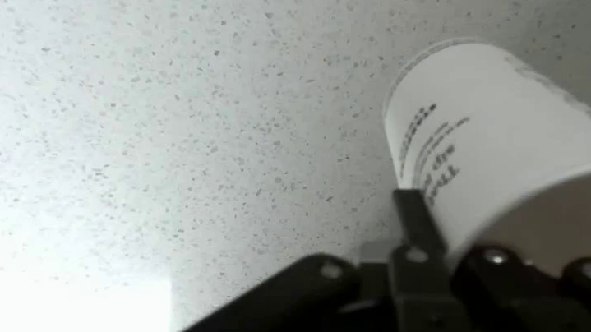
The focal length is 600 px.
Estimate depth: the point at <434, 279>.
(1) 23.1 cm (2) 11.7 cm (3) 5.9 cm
2
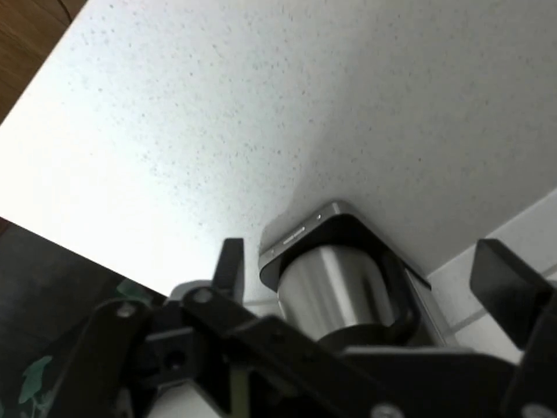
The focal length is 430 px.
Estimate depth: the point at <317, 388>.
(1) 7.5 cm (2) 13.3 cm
1
